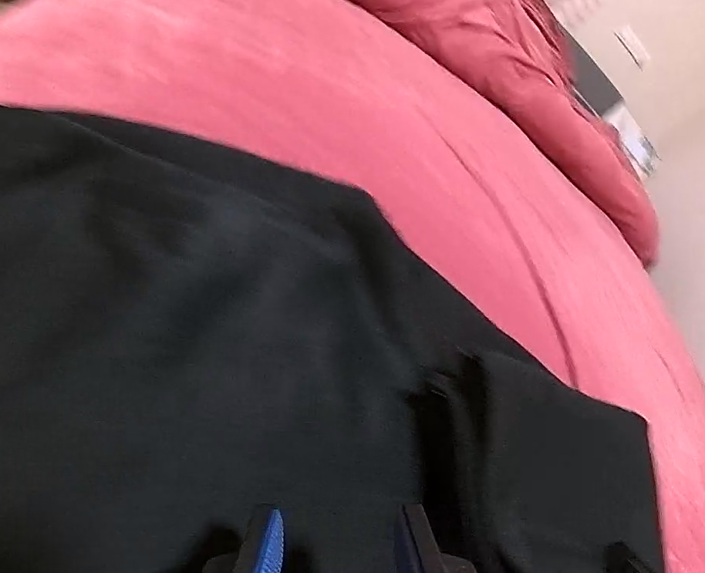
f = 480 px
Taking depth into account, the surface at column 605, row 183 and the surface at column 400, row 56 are 90.2 cm apart.
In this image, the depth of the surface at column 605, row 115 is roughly 212.8 cm.
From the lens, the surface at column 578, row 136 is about 129.3 cm away.
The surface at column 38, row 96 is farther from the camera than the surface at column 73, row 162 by 4.7 cm.
